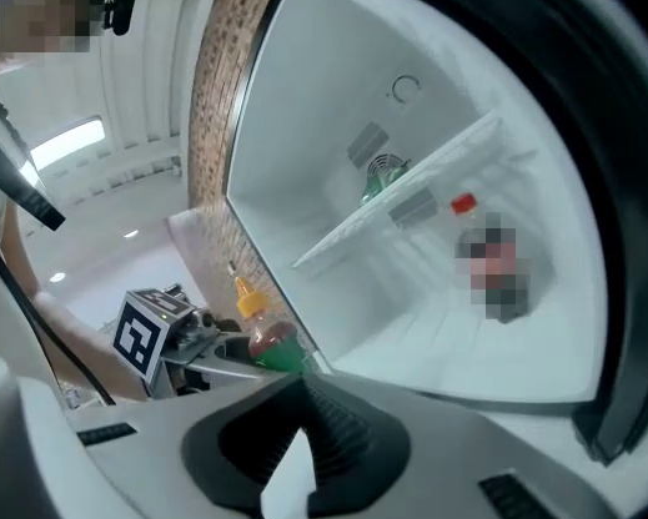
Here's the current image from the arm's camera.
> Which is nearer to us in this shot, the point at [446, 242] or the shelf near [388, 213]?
the point at [446, 242]
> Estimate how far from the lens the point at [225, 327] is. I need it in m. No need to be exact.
0.85 m
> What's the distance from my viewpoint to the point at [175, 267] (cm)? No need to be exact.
377 cm
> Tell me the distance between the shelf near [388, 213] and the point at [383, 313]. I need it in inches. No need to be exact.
8 in
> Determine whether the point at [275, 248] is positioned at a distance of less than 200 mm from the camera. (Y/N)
N
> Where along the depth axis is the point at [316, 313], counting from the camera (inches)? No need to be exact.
14 in
